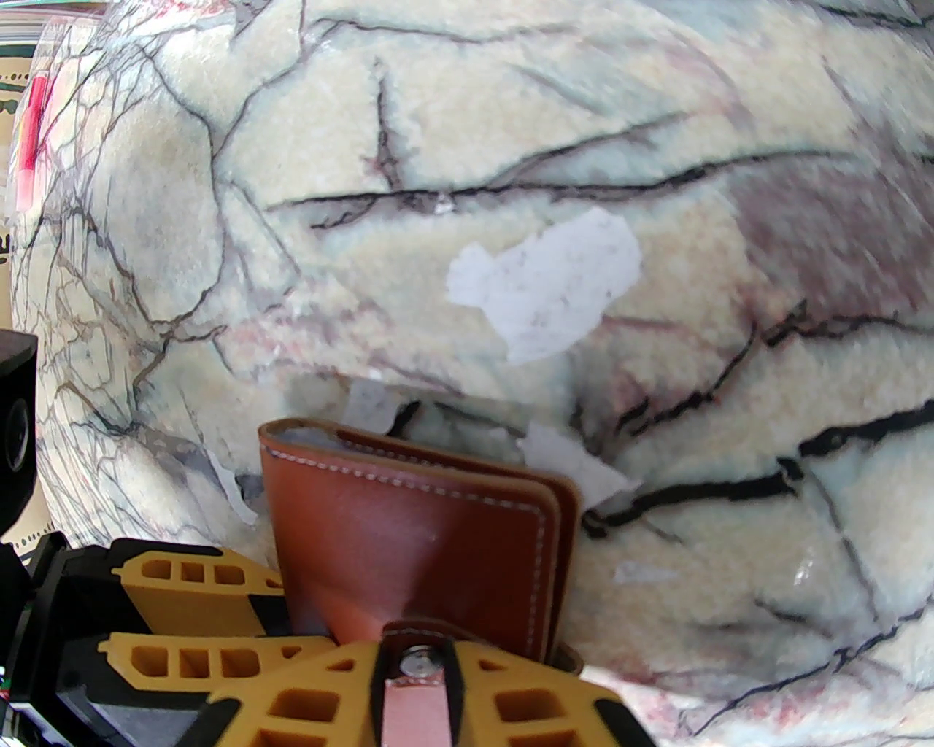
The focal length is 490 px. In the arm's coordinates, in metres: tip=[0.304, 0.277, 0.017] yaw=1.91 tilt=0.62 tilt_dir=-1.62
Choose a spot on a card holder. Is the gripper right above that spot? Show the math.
Card holder: pixel (394, 535)
Going straight down, the gripper lands at: (433, 619)
Gap right in the image ≈ -0.008 m
Gap up in the image ≈ 0.019 m
Image right, in the arm's axes = (cos(yaw), sin(yaw)) = (cos(1.91), sin(1.91)) = (-0.333, 0.943)
Image up, in the arm's axes = (-sin(yaw), cos(yaw)) = (-0.943, -0.333)
Move = gap right × image right + gap up × image up = -0.008 × (-0.333, 0.943) + 0.019 × (-0.943, -0.333) = (-0.015, -0.014) m
New position = tip + move = (0.304, 0.277) + (-0.015, -0.014) = (0.289, 0.263) m
Length of the move = √((-0.015)² + (-0.014)²) = 0.021 m
Lined up (within 0.02 m)? 0.021 ≥ 0.02, so no
